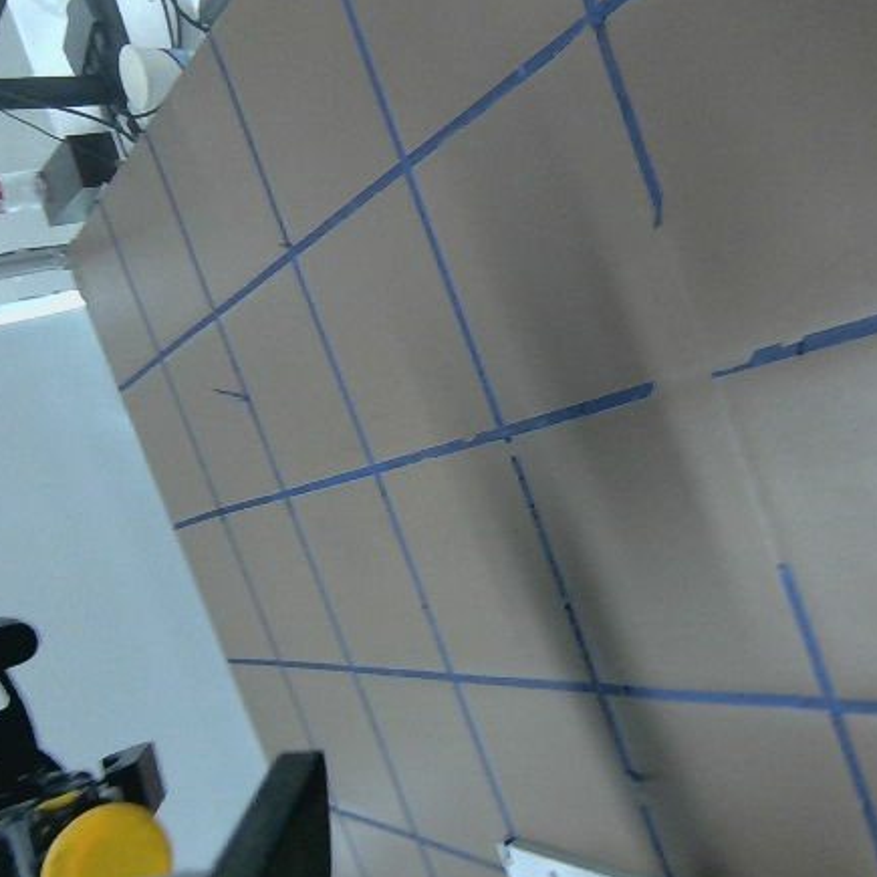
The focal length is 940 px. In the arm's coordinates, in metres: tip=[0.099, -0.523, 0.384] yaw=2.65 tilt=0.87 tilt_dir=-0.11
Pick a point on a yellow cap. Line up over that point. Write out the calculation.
Yellow cap: at (91, 855)
Going straight down, the gripper lands: right of the picture
Error right in the picture ≈ -0.194 m
Error up in the picture ≈ -0.135 m
Picture right, in the arm's axes = (cos(yaw), sin(yaw)) = (cos(2.65), sin(2.65)) = (-0.882, 0.472)
Picture up, in the arm's axes = (-sin(yaw), cos(yaw)) = (-0.472, -0.882)
Move = error right × picture right + error up × picture up = -0.194 × (-0.882, 0.472) + (-0.135) × (-0.472, -0.882) = (0.235, 0.028) m
Goal = tip + move = (0.099, -0.523) + (0.235, 0.028) = (0.334, -0.495) m
Length of the move = √(0.235² + 0.028²) = 0.237 m
Lined up already (within 0.02 m)? 0.237 ≥ 0.02, so no
